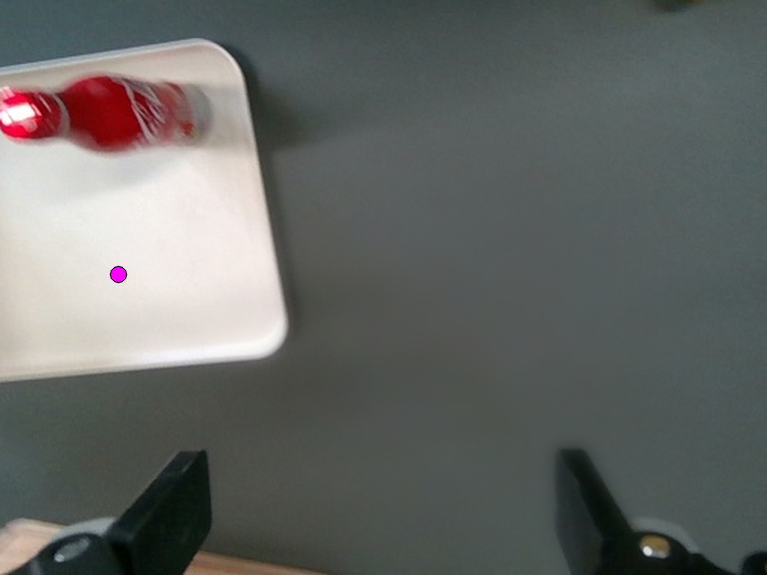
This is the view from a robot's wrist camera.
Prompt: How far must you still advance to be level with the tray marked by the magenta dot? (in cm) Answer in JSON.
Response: {"estimate_cm": 35.7}

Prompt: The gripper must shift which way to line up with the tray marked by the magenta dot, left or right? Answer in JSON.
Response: {"estimate": "left"}

